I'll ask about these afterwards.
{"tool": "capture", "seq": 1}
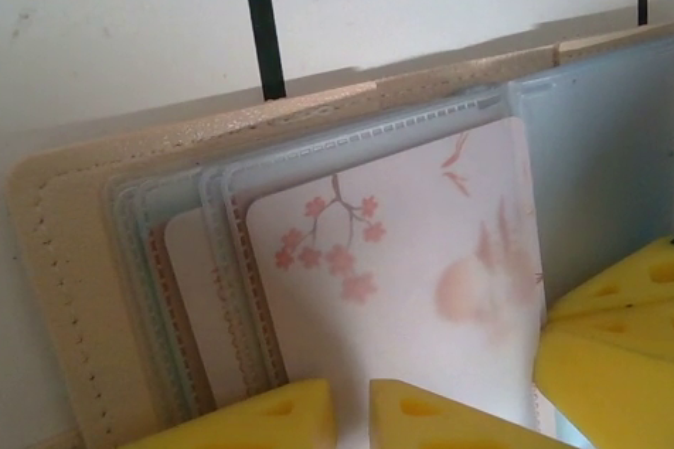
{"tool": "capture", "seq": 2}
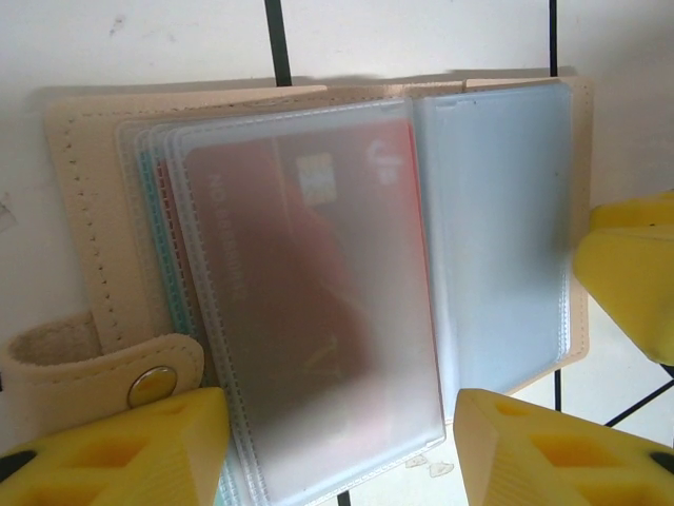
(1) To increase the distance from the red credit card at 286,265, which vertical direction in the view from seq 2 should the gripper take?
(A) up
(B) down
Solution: B
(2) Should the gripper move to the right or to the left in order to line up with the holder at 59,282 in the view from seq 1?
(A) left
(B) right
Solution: A
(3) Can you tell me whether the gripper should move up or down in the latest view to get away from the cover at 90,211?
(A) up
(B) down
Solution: B
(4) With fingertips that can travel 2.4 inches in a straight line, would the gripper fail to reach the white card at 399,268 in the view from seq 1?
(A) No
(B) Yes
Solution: A
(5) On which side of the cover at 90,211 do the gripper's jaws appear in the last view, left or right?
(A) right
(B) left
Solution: A
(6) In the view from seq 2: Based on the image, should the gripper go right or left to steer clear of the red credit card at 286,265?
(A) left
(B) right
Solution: B
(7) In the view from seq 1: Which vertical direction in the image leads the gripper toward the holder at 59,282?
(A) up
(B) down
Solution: A
